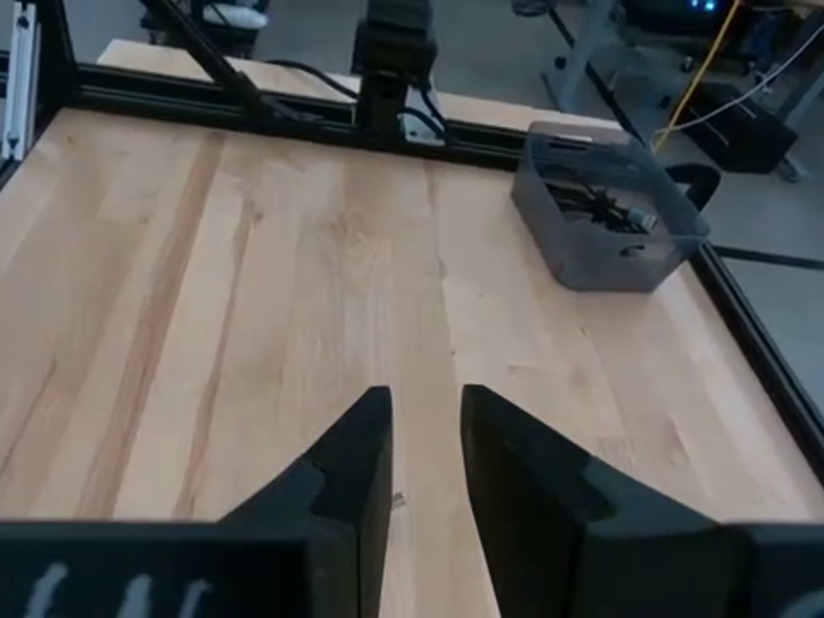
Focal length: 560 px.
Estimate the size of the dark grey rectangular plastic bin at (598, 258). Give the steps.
True span: about 21.6 cm
Edges: (530, 127), (659, 284)
Span in pixels = sqrt((659 - 530)^2 + (284 - 127)^2) = 203 px
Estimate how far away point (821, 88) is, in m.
2.641
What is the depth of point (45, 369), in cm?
38.9
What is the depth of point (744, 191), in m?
2.460
